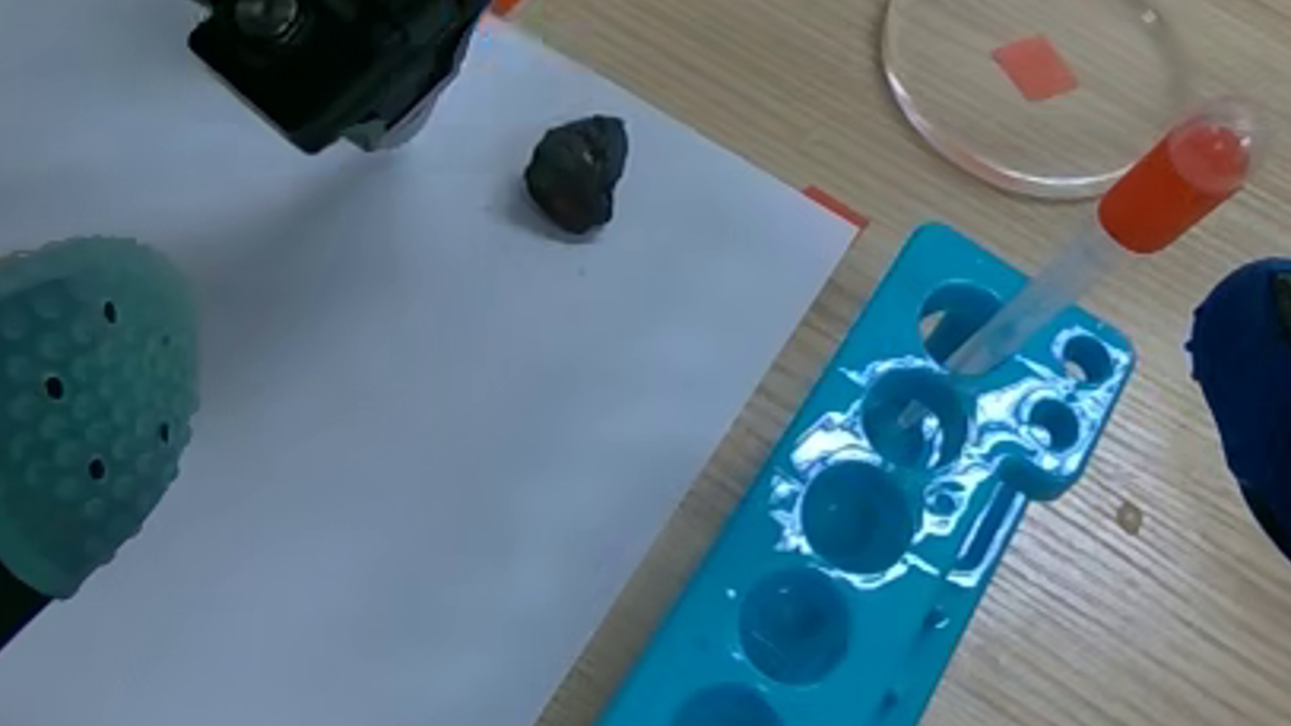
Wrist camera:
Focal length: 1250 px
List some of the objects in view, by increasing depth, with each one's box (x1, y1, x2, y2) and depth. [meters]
1. test tube with red cap: [948, 98, 1262, 377], 0.159 m
2. black rock: [523, 114, 628, 235], 0.302 m

